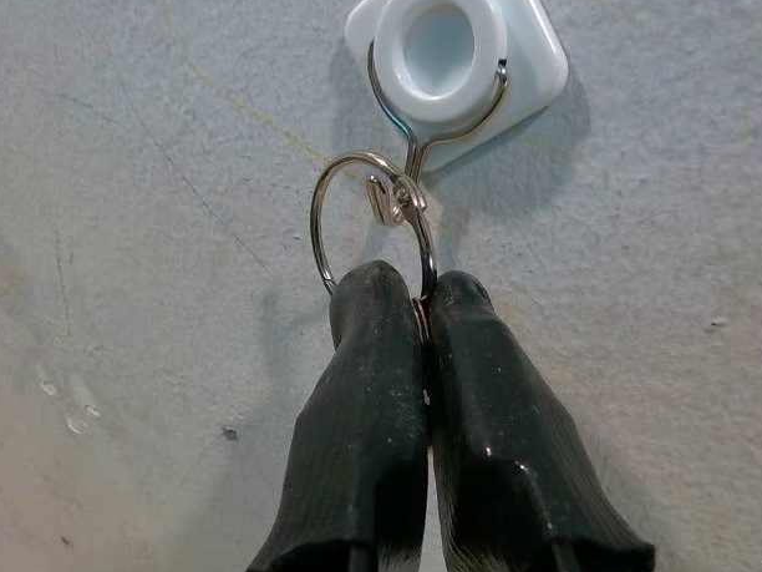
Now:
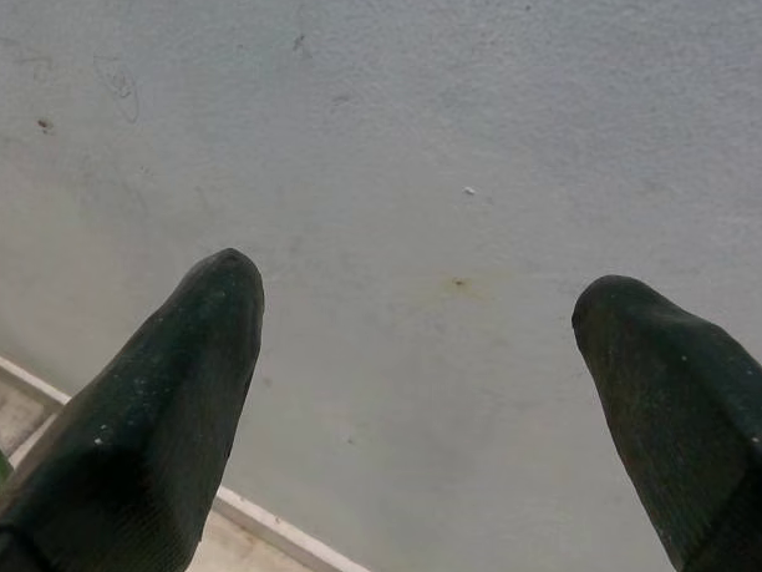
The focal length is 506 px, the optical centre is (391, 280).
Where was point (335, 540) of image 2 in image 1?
out of view
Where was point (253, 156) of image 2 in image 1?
out of view
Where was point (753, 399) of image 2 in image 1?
on the gripper
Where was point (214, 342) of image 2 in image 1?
on the gripper
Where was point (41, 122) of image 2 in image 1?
out of view
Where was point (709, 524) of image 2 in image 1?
on the gripper
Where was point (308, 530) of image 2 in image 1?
out of view
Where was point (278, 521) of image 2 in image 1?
out of view
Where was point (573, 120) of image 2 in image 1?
out of view
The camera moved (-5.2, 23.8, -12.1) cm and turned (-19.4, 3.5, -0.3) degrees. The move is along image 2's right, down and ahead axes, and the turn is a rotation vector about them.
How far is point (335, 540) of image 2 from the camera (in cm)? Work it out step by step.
Same point in image 1: out of view, so can't triangulate
Depth ~ 87.2 cm
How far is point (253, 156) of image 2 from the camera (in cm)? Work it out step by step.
Same point in image 1: out of view, so can't triangulate
Depth ~ 45.0 cm
